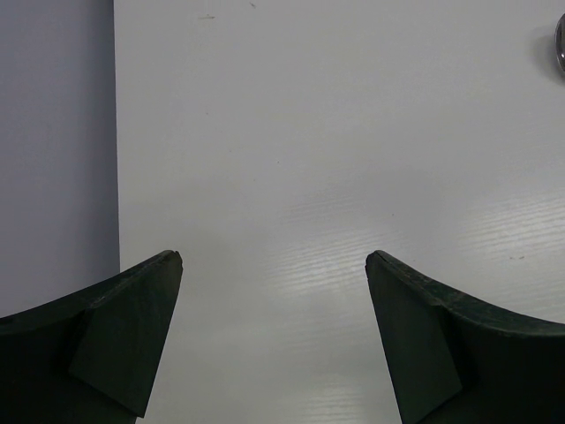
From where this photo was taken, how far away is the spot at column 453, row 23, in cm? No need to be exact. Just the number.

32

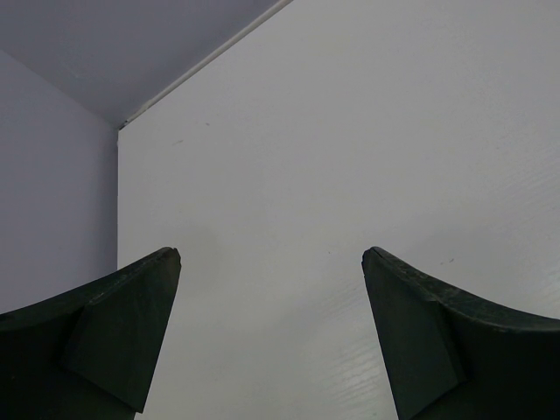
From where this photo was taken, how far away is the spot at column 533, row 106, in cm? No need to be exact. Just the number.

27

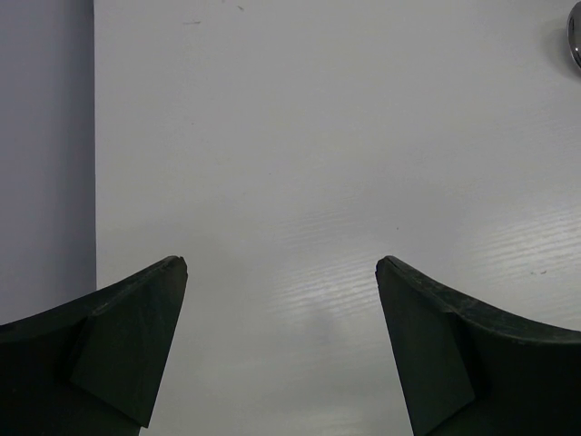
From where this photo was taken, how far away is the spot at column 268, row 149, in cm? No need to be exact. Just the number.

32

